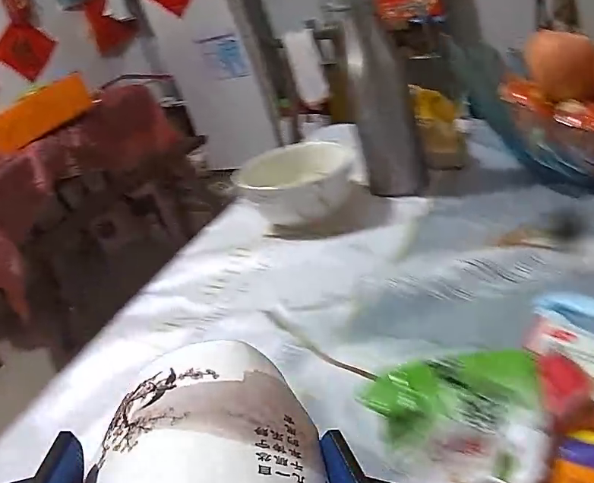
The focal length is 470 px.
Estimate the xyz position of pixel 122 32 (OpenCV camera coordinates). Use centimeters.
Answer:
(-99.2, -133.5, 254.7)

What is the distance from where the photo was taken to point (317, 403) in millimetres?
256

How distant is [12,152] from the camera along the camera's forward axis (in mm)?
1308

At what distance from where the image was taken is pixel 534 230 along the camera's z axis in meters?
0.345

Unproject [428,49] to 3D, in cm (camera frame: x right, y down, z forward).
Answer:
(59.0, -83.4, 185.8)

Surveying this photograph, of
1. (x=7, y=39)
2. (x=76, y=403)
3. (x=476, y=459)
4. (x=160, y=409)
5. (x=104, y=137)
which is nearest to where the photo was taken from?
(x=160, y=409)

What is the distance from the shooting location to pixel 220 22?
219.6cm

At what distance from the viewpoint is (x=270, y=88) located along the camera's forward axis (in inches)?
96.04

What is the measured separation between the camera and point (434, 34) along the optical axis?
180.3 cm

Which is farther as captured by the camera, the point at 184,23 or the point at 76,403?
the point at 184,23

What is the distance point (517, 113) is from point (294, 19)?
87.95 inches

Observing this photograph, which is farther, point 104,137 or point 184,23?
point 184,23

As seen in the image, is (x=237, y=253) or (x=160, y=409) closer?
(x=160, y=409)

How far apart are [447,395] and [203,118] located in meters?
2.609

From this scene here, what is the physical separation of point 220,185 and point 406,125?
224.6cm

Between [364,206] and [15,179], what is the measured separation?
124.7 cm

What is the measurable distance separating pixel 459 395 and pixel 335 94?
81.67 inches

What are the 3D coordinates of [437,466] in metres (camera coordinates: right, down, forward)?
(0.059, 0.085, 0.164)

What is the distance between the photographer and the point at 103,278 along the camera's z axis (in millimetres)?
2061

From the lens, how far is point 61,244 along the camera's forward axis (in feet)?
4.511

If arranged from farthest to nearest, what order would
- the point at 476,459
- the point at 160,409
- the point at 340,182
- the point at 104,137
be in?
1. the point at 104,137
2. the point at 340,182
3. the point at 476,459
4. the point at 160,409

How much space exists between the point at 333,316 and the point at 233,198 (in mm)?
2169

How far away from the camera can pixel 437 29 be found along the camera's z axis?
70.87 inches
